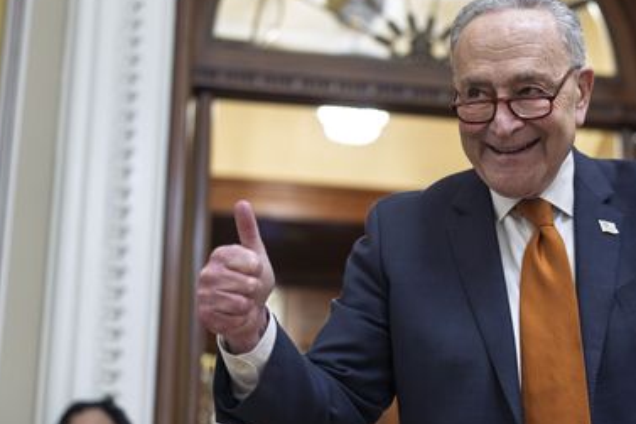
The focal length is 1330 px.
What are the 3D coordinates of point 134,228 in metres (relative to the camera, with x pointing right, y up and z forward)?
(-0.61, -0.06, 4.49)

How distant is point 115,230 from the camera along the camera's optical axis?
14.7 feet

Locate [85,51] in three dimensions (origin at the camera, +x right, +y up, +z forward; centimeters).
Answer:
(-80, 55, 468)

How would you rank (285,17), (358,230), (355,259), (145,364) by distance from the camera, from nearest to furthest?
1. (355,259)
2. (145,364)
3. (285,17)
4. (358,230)

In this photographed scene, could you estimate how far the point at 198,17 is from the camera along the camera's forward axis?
5.25 metres

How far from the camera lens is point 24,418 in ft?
14.2

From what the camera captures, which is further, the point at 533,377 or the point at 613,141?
the point at 613,141

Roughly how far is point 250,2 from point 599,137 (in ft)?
5.77

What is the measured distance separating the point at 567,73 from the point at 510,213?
8.8 inches

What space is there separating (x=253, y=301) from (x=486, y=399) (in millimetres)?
355

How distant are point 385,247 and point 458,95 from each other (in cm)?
25

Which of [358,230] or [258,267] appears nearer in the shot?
[258,267]

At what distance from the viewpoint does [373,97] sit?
5.27 m

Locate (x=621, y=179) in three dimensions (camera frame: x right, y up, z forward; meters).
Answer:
(0.46, 0.05, 1.97)

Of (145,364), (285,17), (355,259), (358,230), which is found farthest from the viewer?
(358,230)

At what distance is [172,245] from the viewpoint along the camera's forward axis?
465 cm

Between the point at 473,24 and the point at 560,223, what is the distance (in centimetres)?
32

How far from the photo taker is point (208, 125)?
16.8ft

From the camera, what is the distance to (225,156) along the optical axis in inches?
325

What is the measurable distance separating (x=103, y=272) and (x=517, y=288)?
2737 mm

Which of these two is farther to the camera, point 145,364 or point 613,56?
point 613,56

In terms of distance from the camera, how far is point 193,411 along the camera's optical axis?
462 centimetres

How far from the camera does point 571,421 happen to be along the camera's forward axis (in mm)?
1718
